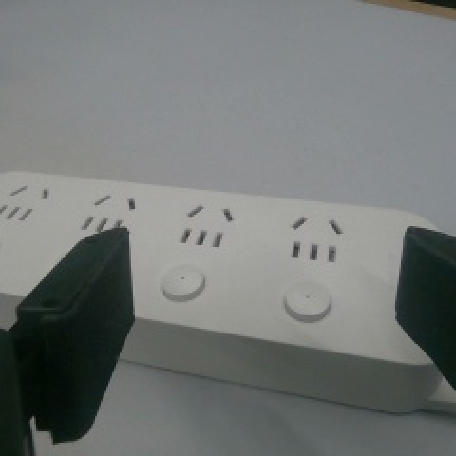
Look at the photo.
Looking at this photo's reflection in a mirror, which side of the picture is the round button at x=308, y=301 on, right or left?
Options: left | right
left
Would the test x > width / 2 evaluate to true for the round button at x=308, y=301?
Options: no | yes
yes
